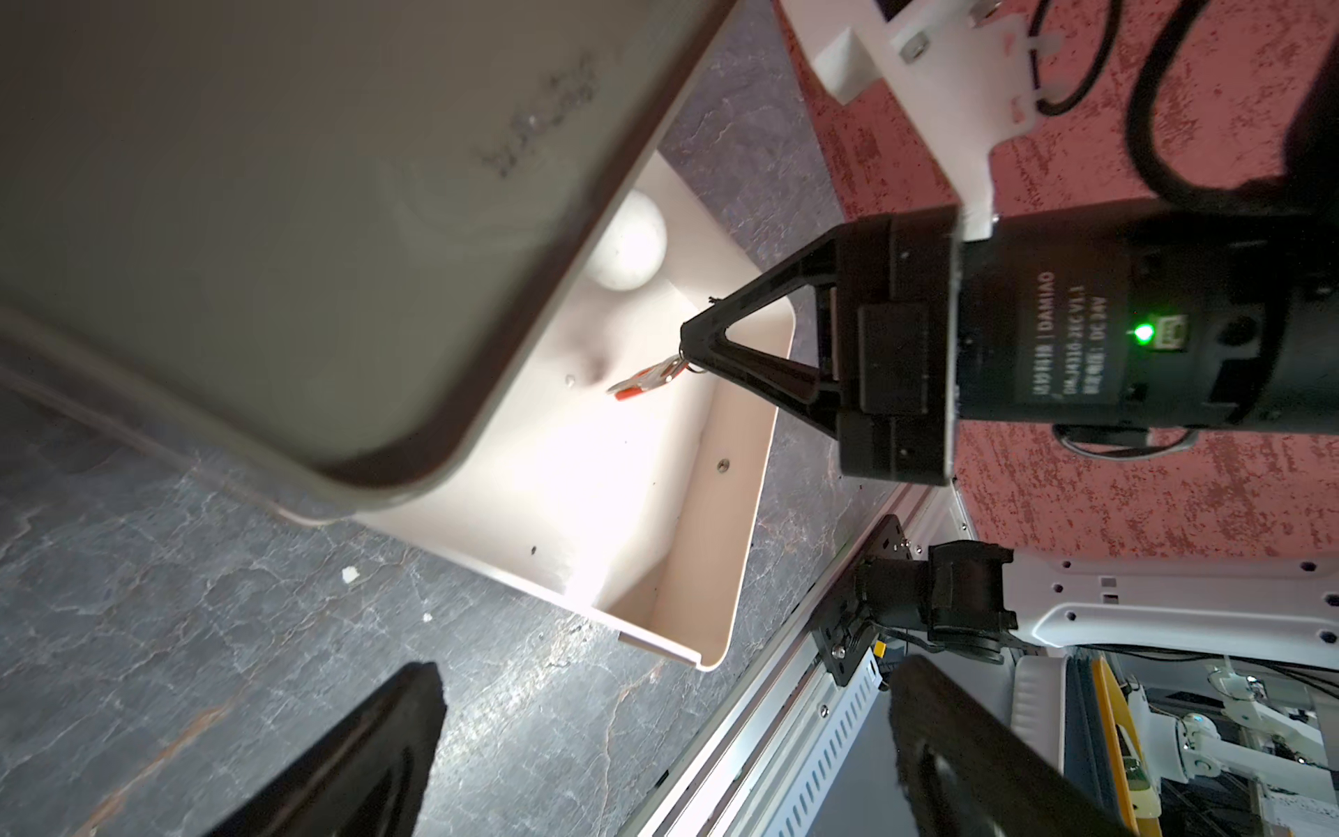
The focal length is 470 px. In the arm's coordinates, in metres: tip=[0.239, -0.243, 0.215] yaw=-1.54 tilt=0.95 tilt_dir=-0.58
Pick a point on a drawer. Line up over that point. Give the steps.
Drawer: pixel (616, 492)
Spot straight below the gripper: (423, 600)
Offset right in the image ≈ 0.072 m
Offset up in the image ≈ 0.052 m
Image right, in the arm's axes = (cos(yaw), sin(yaw)) = (cos(-1.54), sin(-1.54)) = (0.031, -1.000)
Image up, in the arm's axes = (-sin(yaw), cos(yaw)) = (1.000, 0.031)
Move = offset right × image right + offset up × image up = 0.072 × (0.031, -1.000) + 0.052 × (1.000, 0.031) = (0.054, -0.070) m
New position = tip + move = (0.239, -0.243) + (0.054, -0.070) = (0.293, -0.313) m
Distance to move = √(0.054² + (-0.070)²) = 0.088 m
Lined up before moving (within 0.02 m)? 0.088 ≥ 0.02, so no
